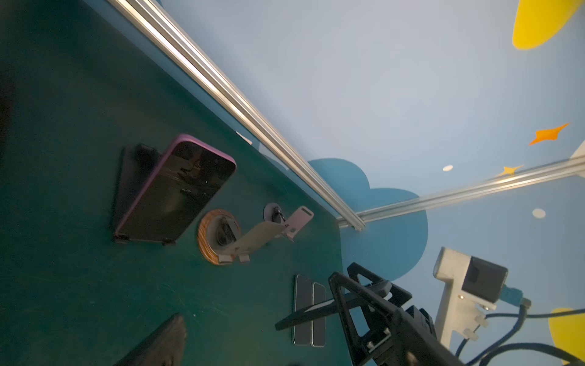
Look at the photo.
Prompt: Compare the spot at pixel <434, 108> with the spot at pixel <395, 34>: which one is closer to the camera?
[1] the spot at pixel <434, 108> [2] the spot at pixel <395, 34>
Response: 2

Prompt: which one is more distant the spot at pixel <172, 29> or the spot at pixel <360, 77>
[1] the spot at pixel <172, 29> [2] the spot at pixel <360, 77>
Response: 2

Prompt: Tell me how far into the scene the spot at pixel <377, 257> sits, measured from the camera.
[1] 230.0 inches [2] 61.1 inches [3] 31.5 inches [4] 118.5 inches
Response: 3

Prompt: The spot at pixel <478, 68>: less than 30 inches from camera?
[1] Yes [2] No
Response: 1

